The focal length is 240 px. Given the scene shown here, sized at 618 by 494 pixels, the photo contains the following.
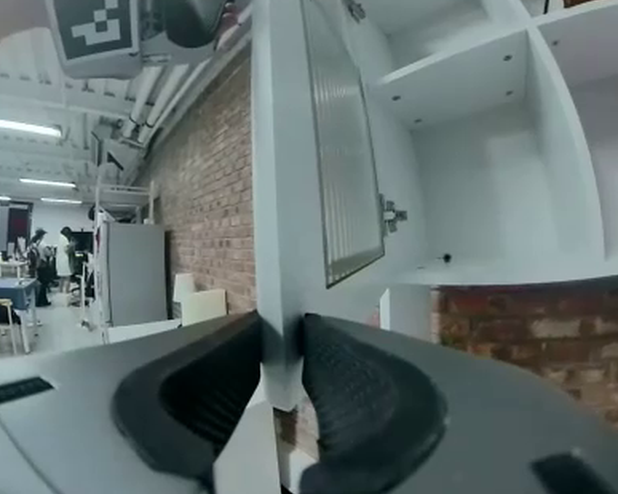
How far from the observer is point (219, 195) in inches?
53.00

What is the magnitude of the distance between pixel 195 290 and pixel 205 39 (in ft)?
5.556

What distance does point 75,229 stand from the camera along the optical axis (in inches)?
148.96

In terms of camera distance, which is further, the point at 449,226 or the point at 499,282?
the point at 449,226

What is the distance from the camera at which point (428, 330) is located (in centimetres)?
54.4

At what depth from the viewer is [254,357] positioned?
10.9 centimetres

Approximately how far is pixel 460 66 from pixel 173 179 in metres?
2.302

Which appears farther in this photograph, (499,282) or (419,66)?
(419,66)

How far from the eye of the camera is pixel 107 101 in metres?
1.741

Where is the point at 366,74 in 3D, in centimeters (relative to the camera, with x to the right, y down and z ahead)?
(10.5, -28.6, 34.1)

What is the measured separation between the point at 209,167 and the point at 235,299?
2.825 ft

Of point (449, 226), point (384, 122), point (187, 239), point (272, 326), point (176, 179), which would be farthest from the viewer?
point (176, 179)

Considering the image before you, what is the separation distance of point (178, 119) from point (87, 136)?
1896mm

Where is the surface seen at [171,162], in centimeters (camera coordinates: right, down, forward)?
(-133.8, -79.0, 202.6)

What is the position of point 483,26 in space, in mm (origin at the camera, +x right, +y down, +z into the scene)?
(428, -480, 356)

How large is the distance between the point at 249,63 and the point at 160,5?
4.455 ft

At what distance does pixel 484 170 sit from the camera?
1.435ft

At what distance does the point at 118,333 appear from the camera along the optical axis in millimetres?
1291

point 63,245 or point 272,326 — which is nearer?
point 272,326

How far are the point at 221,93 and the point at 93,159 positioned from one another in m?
2.927

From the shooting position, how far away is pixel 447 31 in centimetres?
41.2

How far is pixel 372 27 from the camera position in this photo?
0.437m

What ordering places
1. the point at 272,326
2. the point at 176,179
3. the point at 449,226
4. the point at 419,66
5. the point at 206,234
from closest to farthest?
the point at 272,326
the point at 419,66
the point at 449,226
the point at 206,234
the point at 176,179
